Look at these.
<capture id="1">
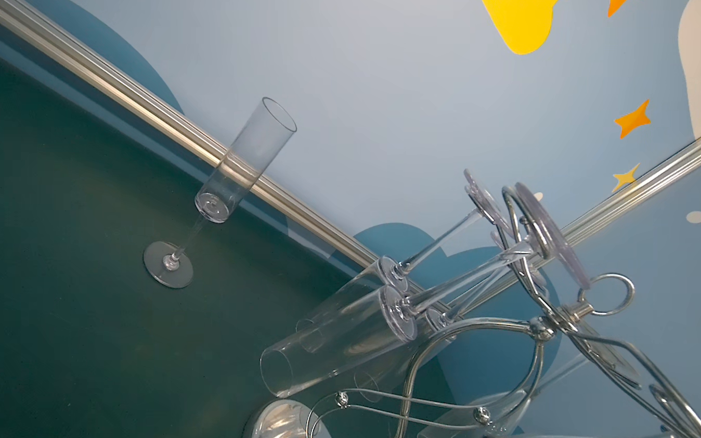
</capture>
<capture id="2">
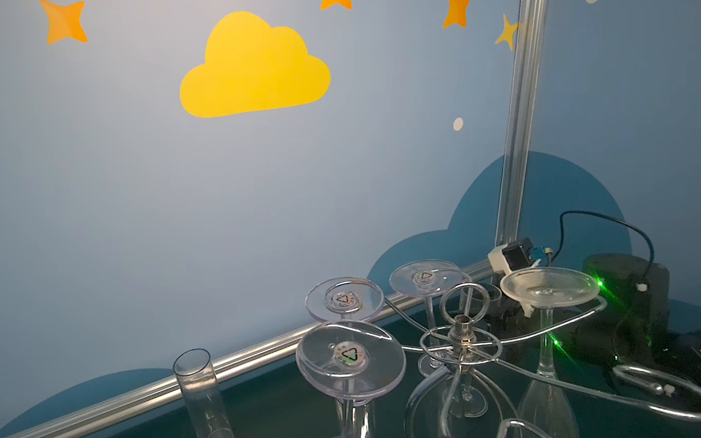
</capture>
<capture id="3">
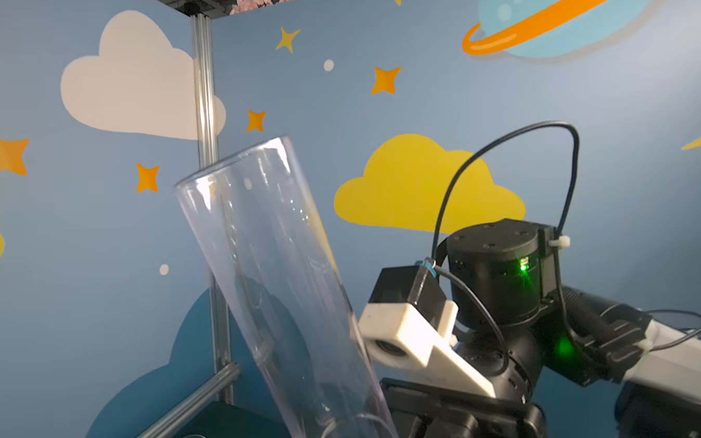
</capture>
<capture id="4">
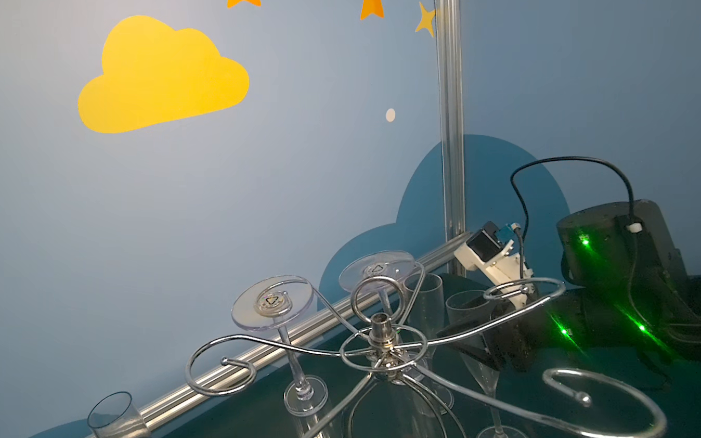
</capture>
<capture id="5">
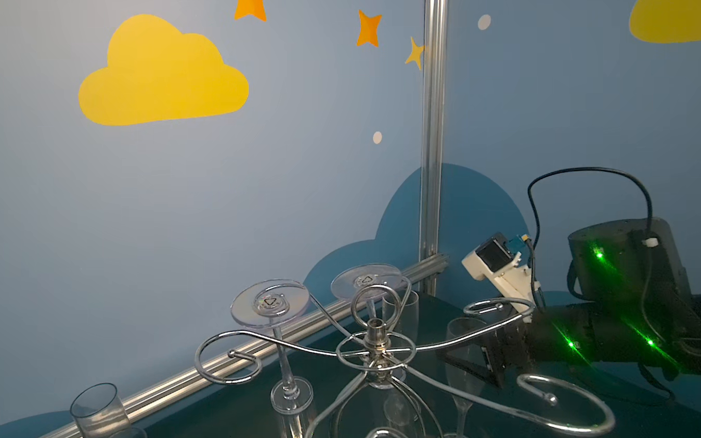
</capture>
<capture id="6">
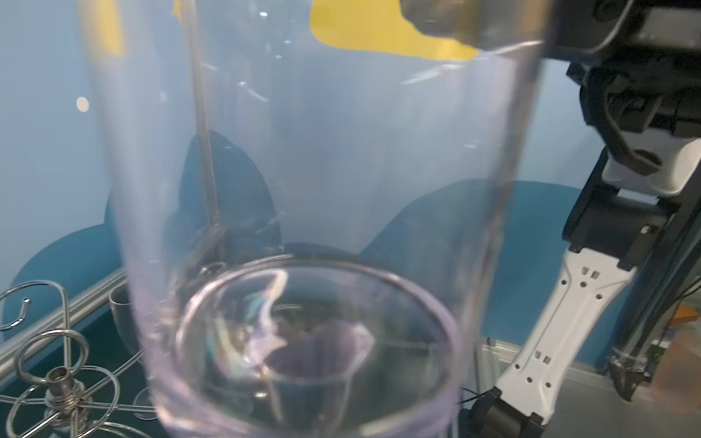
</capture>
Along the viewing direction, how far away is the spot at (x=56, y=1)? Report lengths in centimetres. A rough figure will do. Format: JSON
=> {"estimate_cm": 53}
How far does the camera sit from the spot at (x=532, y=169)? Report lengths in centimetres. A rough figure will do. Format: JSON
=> {"estimate_cm": 68}
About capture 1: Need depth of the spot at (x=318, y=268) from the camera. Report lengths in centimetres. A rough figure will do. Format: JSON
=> {"estimate_cm": 74}
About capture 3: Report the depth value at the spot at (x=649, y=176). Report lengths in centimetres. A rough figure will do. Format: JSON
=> {"estimate_cm": 64}
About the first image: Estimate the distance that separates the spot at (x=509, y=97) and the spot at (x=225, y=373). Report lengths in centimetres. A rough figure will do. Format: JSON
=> {"estimate_cm": 63}
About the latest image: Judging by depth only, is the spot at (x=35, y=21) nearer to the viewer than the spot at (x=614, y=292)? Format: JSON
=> {"estimate": false}
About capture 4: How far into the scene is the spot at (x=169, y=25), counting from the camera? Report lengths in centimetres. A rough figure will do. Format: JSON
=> {"estimate_cm": 48}
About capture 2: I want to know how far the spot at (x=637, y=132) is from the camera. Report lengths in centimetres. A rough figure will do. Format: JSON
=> {"estimate_cm": 72}
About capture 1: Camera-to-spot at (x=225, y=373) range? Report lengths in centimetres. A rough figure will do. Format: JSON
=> {"estimate_cm": 40}
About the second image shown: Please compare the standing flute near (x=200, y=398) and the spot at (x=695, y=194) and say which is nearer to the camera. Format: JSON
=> {"estimate": "standing flute near (x=200, y=398)"}
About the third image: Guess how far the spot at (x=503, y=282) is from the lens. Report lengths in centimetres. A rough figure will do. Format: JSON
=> {"estimate_cm": 25}
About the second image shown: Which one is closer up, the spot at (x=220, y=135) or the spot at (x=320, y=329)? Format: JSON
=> {"estimate": "spot at (x=320, y=329)"}
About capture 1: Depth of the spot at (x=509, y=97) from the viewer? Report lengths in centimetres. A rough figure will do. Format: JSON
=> {"estimate_cm": 68}
